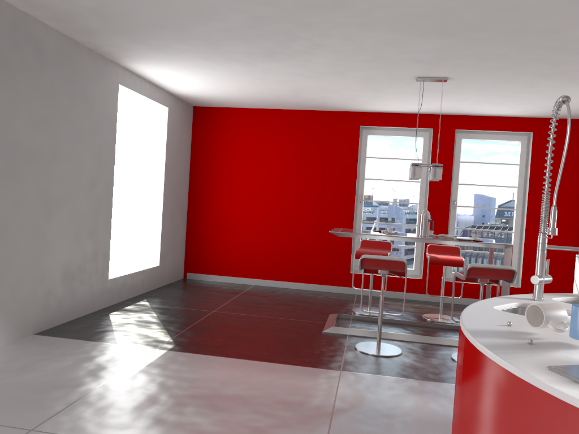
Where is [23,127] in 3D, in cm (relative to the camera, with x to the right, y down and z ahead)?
(-210, -71, 396)

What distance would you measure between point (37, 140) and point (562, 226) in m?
6.32

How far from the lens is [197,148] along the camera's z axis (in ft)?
24.7

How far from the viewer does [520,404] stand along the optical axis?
4.09 ft

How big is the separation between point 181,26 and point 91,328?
2.76 metres

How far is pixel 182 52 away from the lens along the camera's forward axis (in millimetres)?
4730

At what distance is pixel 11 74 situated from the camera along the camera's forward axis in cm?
380

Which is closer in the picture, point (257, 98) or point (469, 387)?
point (469, 387)

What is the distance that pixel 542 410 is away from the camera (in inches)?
46.1

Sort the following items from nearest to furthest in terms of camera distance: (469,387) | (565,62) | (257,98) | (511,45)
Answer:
1. (469,387)
2. (511,45)
3. (565,62)
4. (257,98)

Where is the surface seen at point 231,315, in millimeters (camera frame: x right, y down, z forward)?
(-623, 1061, 5392)

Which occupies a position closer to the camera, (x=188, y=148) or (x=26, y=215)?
(x=26, y=215)

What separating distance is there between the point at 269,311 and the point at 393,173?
9.24 feet

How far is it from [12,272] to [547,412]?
3.94 m

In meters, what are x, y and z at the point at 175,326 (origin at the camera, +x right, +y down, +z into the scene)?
(-1.09, 1.05, 4.81)

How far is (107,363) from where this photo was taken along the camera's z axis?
3666 millimetres

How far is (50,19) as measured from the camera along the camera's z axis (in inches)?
158

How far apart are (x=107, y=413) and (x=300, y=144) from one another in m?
5.06

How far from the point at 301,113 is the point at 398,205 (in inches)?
76.1

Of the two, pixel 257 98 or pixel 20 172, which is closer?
pixel 20 172

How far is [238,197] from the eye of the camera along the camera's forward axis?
24.4 feet

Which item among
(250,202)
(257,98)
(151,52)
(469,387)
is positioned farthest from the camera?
(250,202)

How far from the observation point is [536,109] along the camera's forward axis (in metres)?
6.21
